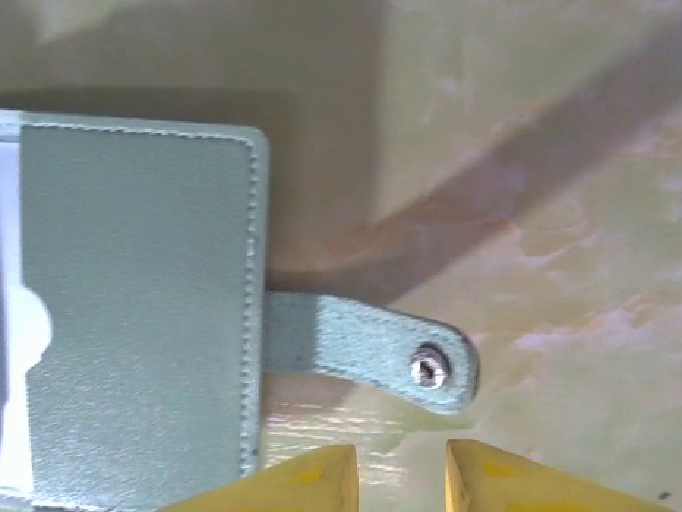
- What's the distance to pixel <641, 160> from the camera position? Answer in metres. Roughly is fine.
- 0.15m
- Can you estimate how far pixel <392, 108> is from pixel <310, 312>? Answer in metres. Roughly is fine.
- 0.06m
- Where along the depth axis is pixel <310, 312>, counting from the camera? Answer in metres. Roughly is fine.
- 0.16m
- How far into the scene is pixel <649, 271>, counting from the camera? Answer in metres. Roughly is fine.
- 0.16m
- How far is pixel <649, 271> from pixel <152, 271>? Answer in metres. Roughly is fine.
- 0.14m
